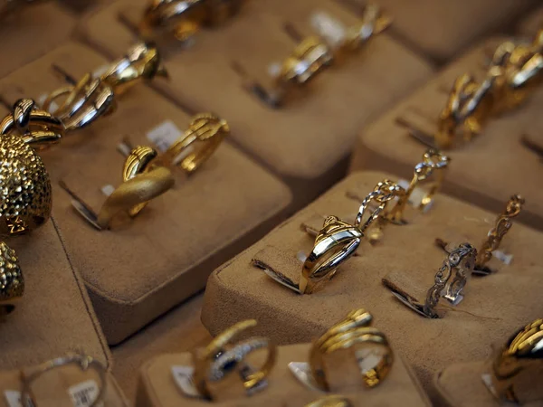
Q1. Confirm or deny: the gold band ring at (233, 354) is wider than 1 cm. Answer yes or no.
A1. Yes

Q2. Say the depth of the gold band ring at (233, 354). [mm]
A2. 279 mm

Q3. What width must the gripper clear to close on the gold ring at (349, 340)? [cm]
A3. 2.0 cm

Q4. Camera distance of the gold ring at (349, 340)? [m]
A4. 0.287 m

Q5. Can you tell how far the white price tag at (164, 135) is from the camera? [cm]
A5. 38.7 cm

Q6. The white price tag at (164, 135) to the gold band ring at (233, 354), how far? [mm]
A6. 126 mm

